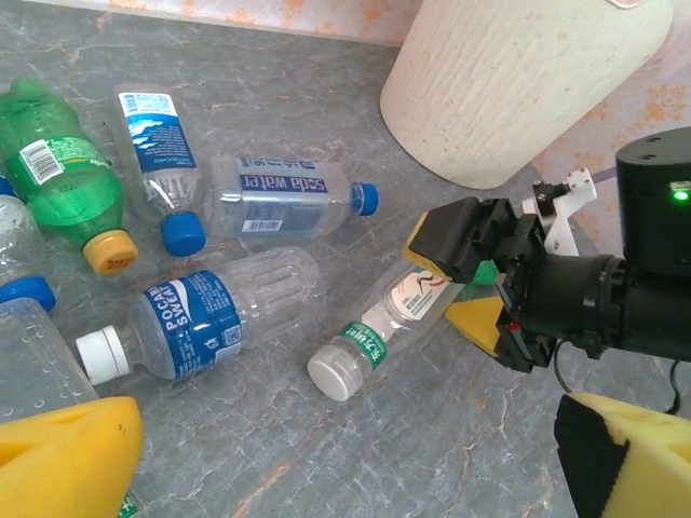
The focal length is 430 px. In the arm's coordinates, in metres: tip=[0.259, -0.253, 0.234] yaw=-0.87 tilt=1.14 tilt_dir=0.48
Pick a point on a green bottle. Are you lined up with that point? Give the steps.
Green bottle: pixel (61, 175)
Where the gripper would land if lowered straight down: (197, 513)
Offset right in the picture ≈ -0.132 m
Offset up in the picture ≈ 0.180 m
Picture right, in the arm's axes = (cos(yaw), sin(yaw)) = (cos(-0.87), sin(-0.87)) = (0.645, -0.764)
Picture up, in the arm's axes = (-sin(yaw), cos(yaw)) = (0.764, 0.645)
Move = offset right × picture right + offset up × picture up = -0.132 × (0.645, -0.764) + 0.180 × (0.764, 0.645) = (0.052, 0.217) m
Target = tip + move = (0.259, -0.253) + (0.052, 0.217) = (0.311, -0.036) m
Distance to move = √(0.052² + 0.217²) = 0.223 m
Lined up (within 0.02 m)? 0.223 ≥ 0.02, so no
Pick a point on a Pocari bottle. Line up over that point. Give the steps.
Pocari bottle: pixel (192, 321)
Where the gripper would land if lowered straight down: (197, 513)
Offset right in the picture ≈ -0.031 m
Offset up in the picture ≈ 0.094 m
Picture right, in the arm's axes = (cos(yaw), sin(yaw)) = (cos(-0.87), sin(-0.87)) = (0.645, -0.764)
Picture up, in the arm's axes = (-sin(yaw), cos(yaw)) = (0.764, 0.645)
Move = offset right × picture right + offset up × picture up = -0.031 × (0.645, -0.764) + 0.094 × (0.764, 0.645) = (0.052, 0.084) m
Target = tip + move = (0.259, -0.253) + (0.052, 0.084) = (0.311, -0.169) m
Distance to move = √(0.052² + 0.084²) = 0.099 m
Lined up before the move (within 0.02 m)? 0.099 ≥ 0.02, so no
